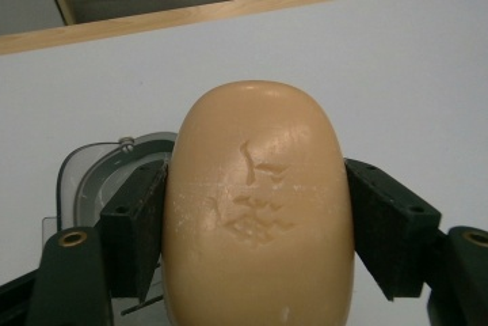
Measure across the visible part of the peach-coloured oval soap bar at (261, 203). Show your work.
Actual span ≈ 5.2 cm
Endpoints: (166, 203), (349, 203)
Span in the image = 349 − 166 = 183 px
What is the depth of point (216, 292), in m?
0.072
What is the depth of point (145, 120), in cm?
26.3
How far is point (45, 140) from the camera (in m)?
0.247
